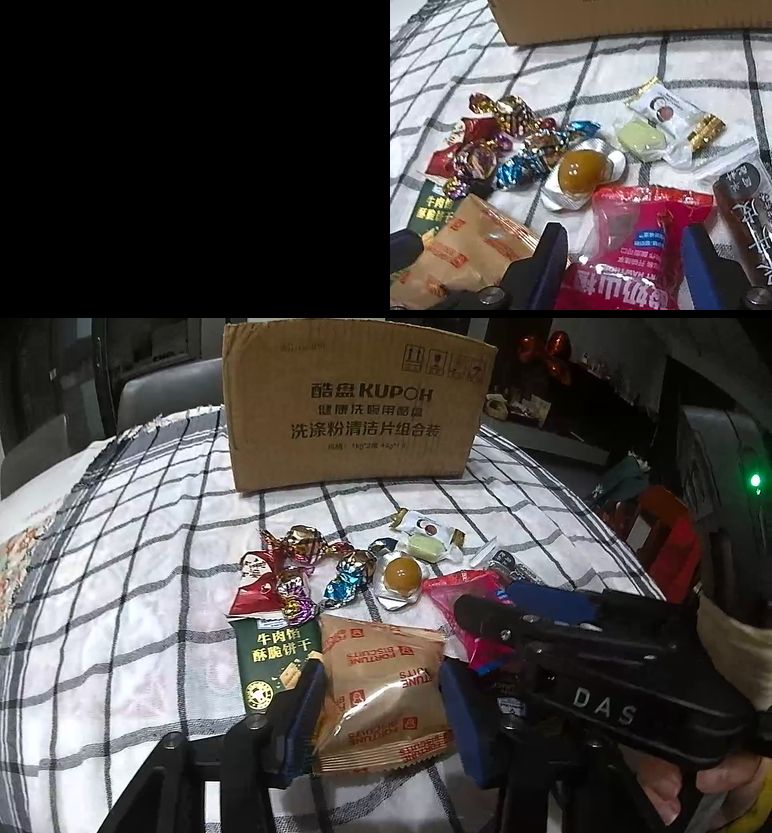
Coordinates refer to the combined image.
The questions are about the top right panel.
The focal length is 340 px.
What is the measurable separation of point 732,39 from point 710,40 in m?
0.016

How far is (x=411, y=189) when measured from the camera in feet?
0.720

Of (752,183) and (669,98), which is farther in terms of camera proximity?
(669,98)

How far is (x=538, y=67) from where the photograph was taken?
0.260 m

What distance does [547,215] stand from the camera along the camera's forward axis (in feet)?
0.563

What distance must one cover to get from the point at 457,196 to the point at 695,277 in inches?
5.28

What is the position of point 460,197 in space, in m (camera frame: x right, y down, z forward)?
(-0.067, 0.024, 0.180)

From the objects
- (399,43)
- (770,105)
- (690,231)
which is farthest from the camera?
(399,43)

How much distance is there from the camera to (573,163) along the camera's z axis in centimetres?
17.0

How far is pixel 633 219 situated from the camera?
13.0 centimetres

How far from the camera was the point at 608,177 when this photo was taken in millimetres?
170

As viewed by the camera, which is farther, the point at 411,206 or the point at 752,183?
the point at 411,206

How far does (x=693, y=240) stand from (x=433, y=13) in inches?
20.44

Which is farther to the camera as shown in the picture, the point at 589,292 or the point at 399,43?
the point at 399,43

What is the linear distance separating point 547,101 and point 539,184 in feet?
0.223

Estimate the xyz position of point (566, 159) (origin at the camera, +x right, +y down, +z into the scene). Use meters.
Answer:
(-0.007, 0.002, 0.173)

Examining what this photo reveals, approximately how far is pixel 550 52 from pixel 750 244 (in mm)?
213

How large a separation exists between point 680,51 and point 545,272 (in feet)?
0.594

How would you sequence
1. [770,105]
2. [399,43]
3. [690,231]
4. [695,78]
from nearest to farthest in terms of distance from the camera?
[690,231], [770,105], [695,78], [399,43]

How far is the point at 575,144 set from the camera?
0.185m

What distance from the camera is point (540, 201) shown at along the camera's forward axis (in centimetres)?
17.7

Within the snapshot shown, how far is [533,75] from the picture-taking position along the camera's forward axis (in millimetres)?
254

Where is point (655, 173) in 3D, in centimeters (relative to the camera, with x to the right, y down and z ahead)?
(3.7, 0.9, 16.7)
